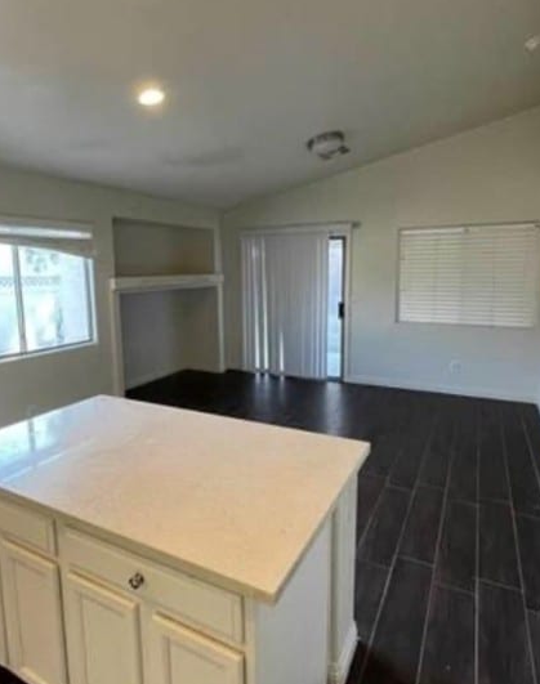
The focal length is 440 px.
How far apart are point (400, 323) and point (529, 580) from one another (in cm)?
323

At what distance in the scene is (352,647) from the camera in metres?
1.89

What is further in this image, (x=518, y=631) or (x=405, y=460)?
(x=405, y=460)

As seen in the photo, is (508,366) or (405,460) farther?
(508,366)

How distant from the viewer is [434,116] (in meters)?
3.90

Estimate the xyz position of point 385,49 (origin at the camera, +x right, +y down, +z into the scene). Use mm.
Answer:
(670, -1708, 2470)

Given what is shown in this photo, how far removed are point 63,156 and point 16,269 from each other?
1018mm

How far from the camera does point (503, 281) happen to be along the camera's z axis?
472 cm

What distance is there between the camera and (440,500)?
3014 mm

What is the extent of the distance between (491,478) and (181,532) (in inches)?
110

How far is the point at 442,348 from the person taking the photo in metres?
5.09

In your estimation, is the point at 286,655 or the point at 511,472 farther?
the point at 511,472

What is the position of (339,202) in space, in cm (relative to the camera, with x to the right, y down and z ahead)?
(83, -170, 528)

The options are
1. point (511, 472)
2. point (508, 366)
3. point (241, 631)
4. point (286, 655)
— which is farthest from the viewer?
point (508, 366)

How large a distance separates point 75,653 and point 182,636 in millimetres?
502

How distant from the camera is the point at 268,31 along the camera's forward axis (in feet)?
6.80

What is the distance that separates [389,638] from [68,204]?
376 centimetres

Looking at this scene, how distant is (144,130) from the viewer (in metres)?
2.99

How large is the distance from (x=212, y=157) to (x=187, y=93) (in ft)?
4.09

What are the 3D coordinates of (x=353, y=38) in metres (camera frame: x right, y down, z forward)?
(0.45, -1.64, 2.27)

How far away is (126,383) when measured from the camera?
5548mm

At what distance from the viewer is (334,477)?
4.80ft

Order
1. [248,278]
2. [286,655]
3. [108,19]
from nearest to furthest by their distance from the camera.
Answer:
[286,655], [108,19], [248,278]
